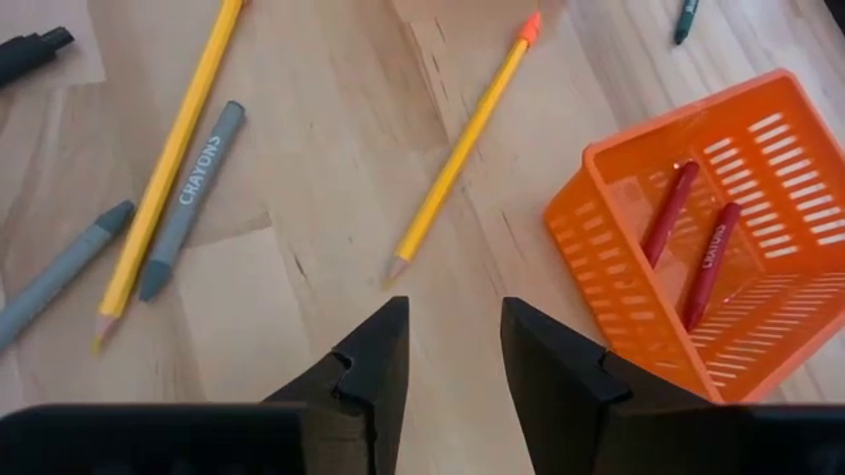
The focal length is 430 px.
Sliding the grey crayon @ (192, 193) straight sideways out of the frame, which way is the longer trip, left or right?
Right
Would panning the wrist camera slightly left bring the orange bin @ (753, 132) nearer the image centre?
No
Which side border of the image, right or left, has less space between it and the orange bin @ (753, 132)?
Right
Bucketing x into two bins where bin 0 is the left half, which does the grey crayon fall in, column 0 or column 1?
Column 0
